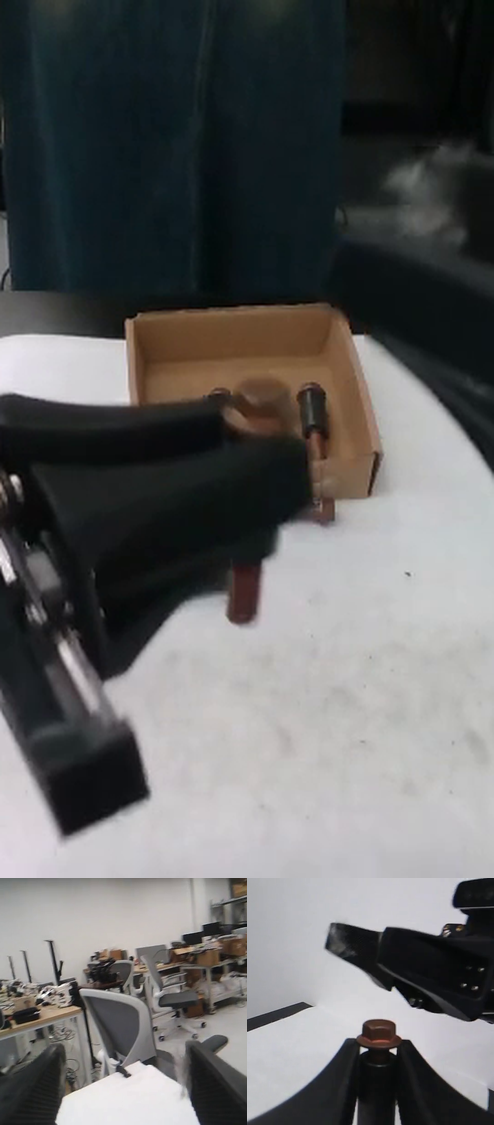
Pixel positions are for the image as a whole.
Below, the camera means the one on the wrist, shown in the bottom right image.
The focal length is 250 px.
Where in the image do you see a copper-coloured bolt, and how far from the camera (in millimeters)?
[379, 1034], 107 millimeters

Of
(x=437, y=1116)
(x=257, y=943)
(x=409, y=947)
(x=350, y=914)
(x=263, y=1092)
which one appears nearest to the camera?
(x=437, y=1116)

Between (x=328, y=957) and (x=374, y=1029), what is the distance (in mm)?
740

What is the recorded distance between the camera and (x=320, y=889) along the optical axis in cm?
75.5

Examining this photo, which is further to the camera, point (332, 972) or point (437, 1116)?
point (332, 972)

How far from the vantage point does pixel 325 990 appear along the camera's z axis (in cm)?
86.0

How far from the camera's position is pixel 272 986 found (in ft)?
3.137

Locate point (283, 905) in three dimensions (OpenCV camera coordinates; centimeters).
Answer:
(-28.5, -31.4, 83.4)

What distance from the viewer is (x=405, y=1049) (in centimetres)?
10.5

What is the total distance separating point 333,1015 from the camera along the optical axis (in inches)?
34.20

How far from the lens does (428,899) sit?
630mm

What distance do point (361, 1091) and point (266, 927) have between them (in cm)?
91.5

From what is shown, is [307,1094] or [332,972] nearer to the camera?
[307,1094]

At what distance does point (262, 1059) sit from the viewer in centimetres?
58.6

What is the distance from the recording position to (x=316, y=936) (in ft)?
2.668

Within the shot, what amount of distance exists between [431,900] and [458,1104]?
63.7cm

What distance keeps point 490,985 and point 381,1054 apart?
86 millimetres

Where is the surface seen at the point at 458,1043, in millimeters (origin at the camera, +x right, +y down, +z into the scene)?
(244, 115, 710)

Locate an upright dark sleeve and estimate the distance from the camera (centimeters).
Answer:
(375, 1080), 10.4 centimeters
